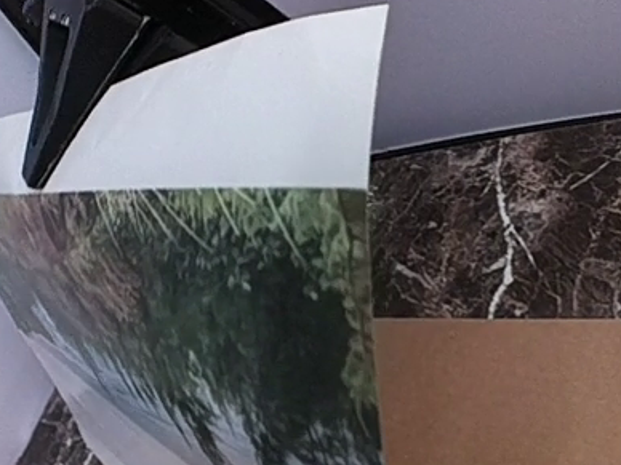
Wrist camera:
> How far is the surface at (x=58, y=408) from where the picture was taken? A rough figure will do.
53 cm
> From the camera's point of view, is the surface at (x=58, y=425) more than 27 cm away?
yes
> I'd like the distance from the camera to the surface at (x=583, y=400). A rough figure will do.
27 cm
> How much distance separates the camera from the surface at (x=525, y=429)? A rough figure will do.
27 cm
